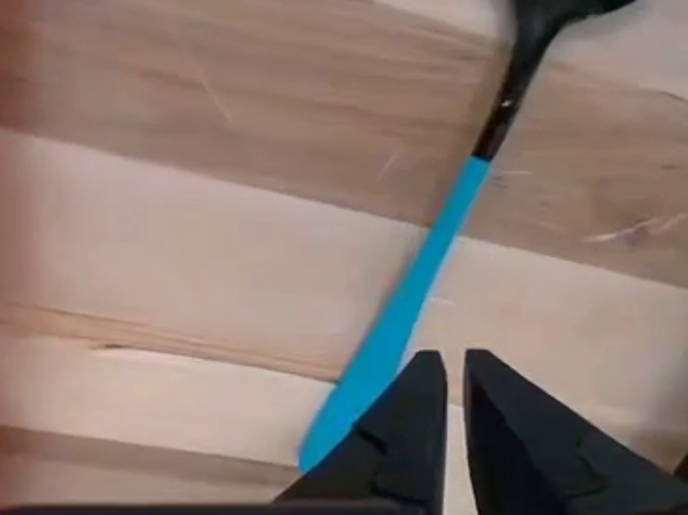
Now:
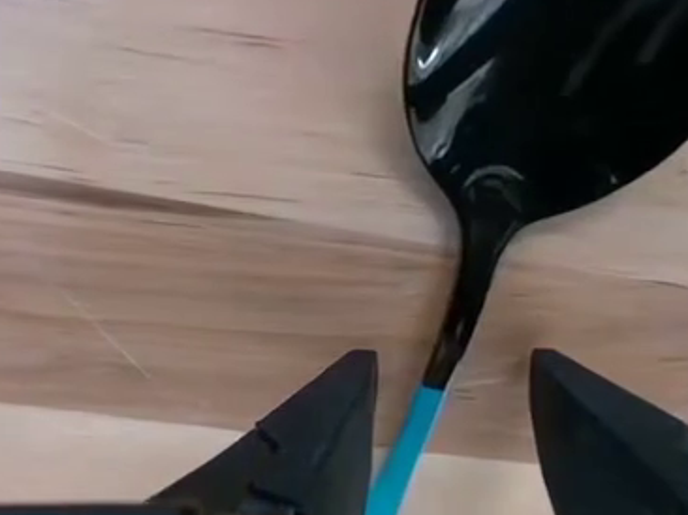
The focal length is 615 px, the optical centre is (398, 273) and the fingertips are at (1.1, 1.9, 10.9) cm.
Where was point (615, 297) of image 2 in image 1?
[627, 104]
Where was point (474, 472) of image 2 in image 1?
[501, 259]
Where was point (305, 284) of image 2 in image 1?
[385, 65]
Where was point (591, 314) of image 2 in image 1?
[606, 117]
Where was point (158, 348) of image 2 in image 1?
[255, 114]
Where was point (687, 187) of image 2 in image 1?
out of view
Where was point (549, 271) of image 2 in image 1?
[579, 73]
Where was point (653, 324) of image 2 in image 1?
[654, 132]
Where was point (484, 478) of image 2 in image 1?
[508, 265]
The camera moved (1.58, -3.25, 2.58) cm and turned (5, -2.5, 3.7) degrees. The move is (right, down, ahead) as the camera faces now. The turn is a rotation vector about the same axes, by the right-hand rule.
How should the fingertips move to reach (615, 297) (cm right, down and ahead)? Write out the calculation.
Same point in image 1: (627, 104)
Lens distortion: small
With the camera's turn undone = (627, 104) rotated by (-5, 2.5, -3.7) degrees = (643, 143)
Shift in y = 143 - 297 = -154 px
Pixels from centre = 143 - 273 = -130 px
Depth = (focal length · move down - pixels from centre · move ahead) / shift = (615 · (-3.25) - (-130) · 2.58) / (-154) = (-1998.75 - (-335.4)) / (-154) = -1663.35 / (-154) = 10.8 cm
Right of the camera = (x - centre x) · depth / focal length = (615 - 398) · 10.8 / 615 = 3.8 cm
Down from the camera = (y - centre y) · depth / focal length = (297 - 273) · 10.8 / 615 = 0.4 cm
From the fingertips = (right, down, depth) - fingertips = (3.8, 0.4, 10.8) - (1.1, 1.9, 10.9) = (2.7, -1.5, -0.1) cm
Between the fingers? maybe
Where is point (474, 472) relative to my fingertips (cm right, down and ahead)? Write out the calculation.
Same point in image 1: (501, 259)
Lens distortion: small
With the camera's turn undone = (501, 259) rotated by (-5, 2.5, -3.7) degrees = (530, 305)
Shift in y = 305 - 472 = -167 px
Pixels from centre = 305 - 273 = 32 px
Depth = (focal length · move down - pixels from centre · move ahead) / shift = (615 · (-3.25) - 32 · 2.58) / (-167) = (-1998.75 - 82.56) / (-167) = -2081.31 / (-167) = 12.5 cm
Right of the camera = (x - centre x) · depth / focal length = (474 - 398) · 12.5 / 615 = 1.5 cm
Down from the camera = (y - centre y) · depth / focal length = (472 - 273) · 12.5 / 615 = 4.0 cm
From the fingertips = (right, down, depth) - fingertips = (1.5, 4.0, 12.5) - (1.1, 1.9, 10.9) = (0.4, 2.1, 1.6) cm
Between the fingers? no
